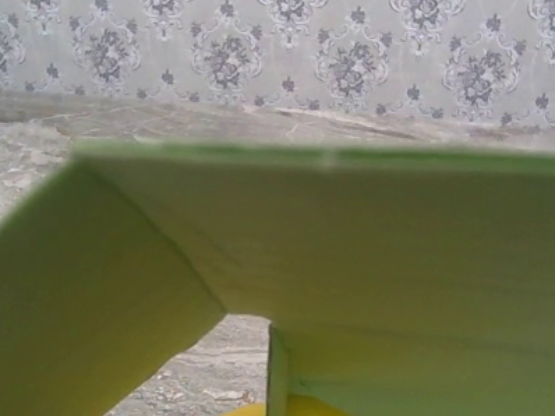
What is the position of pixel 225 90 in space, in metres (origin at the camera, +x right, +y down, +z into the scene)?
(-0.050, -0.112, 0.529)

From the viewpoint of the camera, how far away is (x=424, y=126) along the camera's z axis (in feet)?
1.558

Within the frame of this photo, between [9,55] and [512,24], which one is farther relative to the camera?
[9,55]

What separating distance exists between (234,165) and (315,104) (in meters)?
0.484

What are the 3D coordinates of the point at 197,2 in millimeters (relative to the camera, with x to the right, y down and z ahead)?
(-72, -184, 494)

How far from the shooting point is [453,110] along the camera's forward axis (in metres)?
0.516

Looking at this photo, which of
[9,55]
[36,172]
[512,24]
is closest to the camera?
[36,172]

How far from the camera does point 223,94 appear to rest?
1.742 feet

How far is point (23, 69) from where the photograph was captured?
1.769 ft

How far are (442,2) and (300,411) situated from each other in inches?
18.26

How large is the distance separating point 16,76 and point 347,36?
1.075 feet

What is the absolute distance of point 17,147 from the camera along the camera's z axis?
404mm

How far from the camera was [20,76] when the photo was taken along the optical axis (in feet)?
1.780

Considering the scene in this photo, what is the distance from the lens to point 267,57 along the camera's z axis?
0.511m

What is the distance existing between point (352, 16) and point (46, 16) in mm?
283

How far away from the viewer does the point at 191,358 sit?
0.220 meters

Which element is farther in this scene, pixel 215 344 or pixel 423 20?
pixel 423 20
